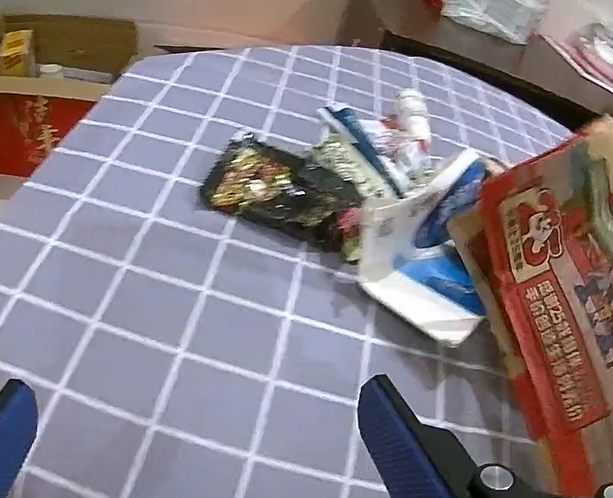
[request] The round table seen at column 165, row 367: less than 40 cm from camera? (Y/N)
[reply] Y
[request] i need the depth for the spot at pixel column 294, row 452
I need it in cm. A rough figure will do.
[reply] 16 cm
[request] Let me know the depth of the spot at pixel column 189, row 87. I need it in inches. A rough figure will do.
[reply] 12 in
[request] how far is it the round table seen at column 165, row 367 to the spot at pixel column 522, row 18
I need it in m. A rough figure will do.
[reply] 0.97 m
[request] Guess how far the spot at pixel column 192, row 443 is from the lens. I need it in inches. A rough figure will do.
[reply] 6 in
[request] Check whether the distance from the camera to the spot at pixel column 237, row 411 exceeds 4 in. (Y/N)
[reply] Y
